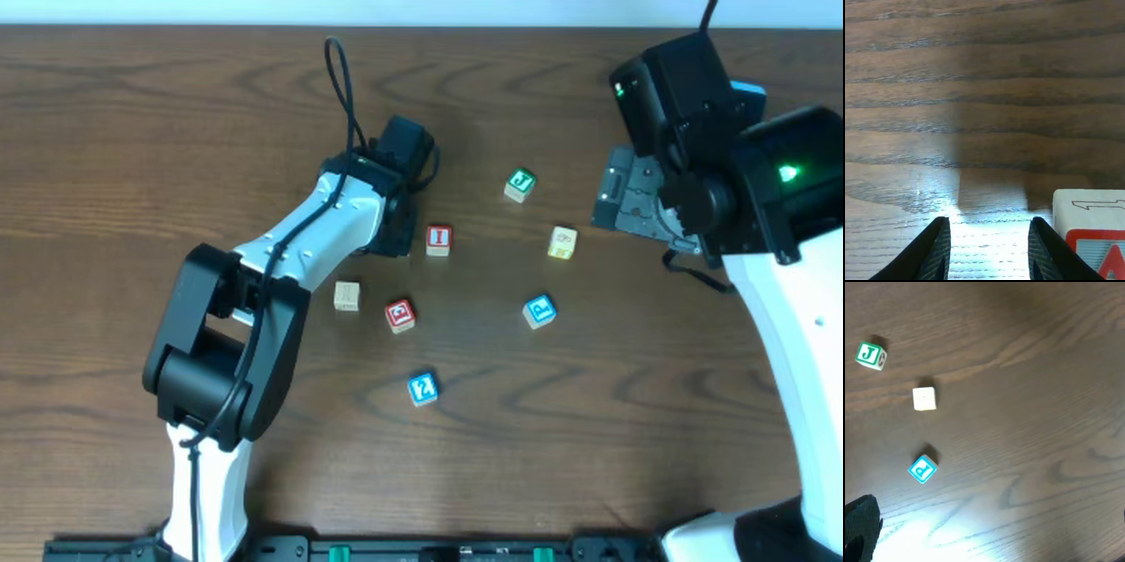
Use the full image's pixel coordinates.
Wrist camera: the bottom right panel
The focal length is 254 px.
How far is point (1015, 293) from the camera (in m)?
0.430
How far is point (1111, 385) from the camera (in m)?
0.449
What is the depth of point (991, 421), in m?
0.415
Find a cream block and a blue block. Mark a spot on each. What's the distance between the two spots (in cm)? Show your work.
Cream block: pixel (924, 398), depth ≈ 37.1 cm
Blue block: pixel (923, 469), depth ≈ 36.7 cm
Offset in the image plane ≈ 10.3 cm
Depth offset = 37.1 − 36.7 = 0.4 cm
Total distance = √(offset in the image plane² + depth offset²) = √(10.3² + 0.4²) = 10.3 cm
